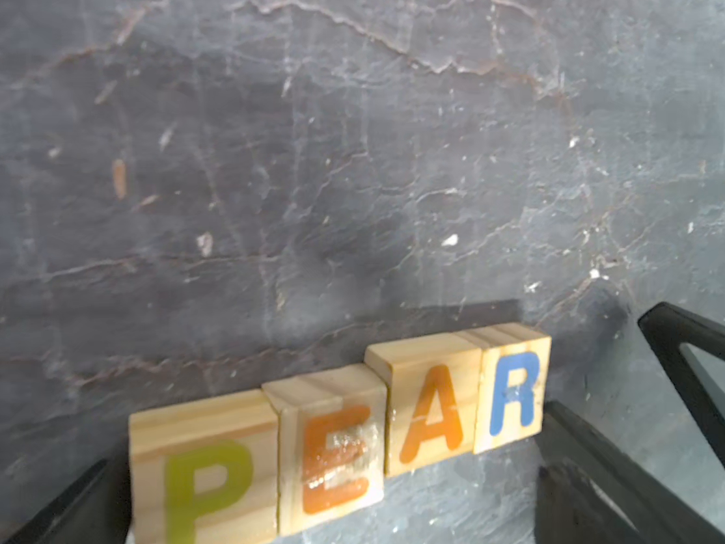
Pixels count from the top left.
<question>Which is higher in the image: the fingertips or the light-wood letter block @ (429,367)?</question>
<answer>The light-wood letter block @ (429,367)</answer>
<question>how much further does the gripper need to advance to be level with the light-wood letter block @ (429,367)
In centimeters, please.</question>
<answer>2.5cm</answer>
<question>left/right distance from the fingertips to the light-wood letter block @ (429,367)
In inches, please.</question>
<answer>Right 1.0in</answer>
